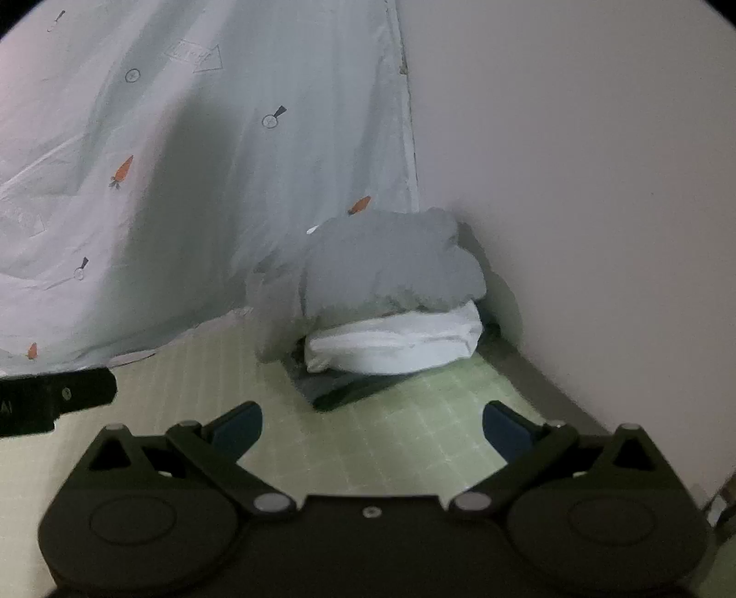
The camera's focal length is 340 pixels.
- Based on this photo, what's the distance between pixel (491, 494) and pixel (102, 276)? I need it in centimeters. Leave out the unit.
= 70.6
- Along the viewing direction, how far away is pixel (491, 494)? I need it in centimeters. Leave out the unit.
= 5.5
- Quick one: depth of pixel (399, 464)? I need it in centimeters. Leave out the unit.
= 34.8
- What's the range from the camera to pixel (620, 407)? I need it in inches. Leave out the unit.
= 11.7
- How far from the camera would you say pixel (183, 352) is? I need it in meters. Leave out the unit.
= 0.591
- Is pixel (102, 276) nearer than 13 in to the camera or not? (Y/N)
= N
